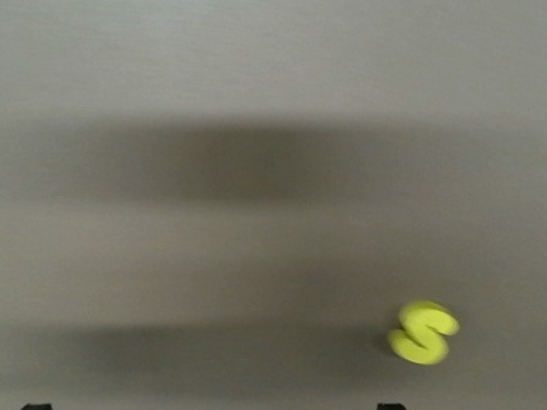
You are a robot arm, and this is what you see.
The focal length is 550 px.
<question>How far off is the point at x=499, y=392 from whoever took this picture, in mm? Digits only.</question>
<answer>240</answer>
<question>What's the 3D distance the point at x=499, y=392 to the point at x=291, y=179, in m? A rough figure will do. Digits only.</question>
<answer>0.13</answer>
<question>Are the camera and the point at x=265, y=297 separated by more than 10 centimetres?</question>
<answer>Yes</answer>
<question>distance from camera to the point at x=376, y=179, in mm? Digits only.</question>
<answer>211</answer>
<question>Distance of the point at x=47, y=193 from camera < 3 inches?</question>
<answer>No</answer>
